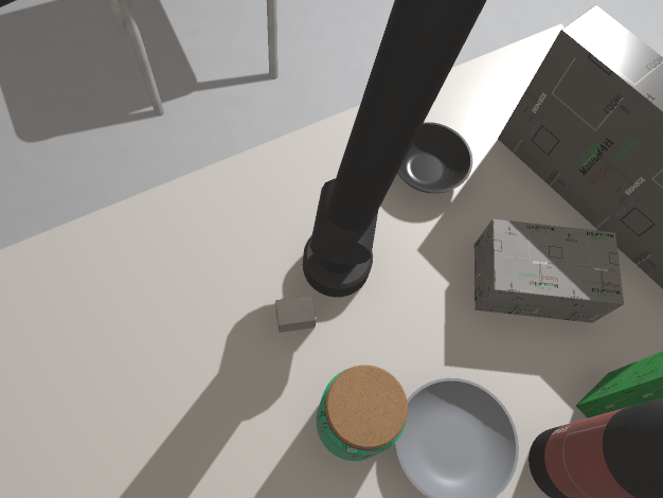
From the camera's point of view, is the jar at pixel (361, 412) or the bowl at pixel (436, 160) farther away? The bowl
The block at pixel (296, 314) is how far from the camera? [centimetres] Around 60.8cm
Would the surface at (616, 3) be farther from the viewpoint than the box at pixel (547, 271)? Yes
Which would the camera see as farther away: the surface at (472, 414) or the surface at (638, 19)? The surface at (638, 19)
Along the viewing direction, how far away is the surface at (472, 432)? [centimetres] Around 59.5cm
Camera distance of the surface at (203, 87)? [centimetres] Around 181.0cm
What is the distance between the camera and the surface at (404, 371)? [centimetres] Around 62.1cm
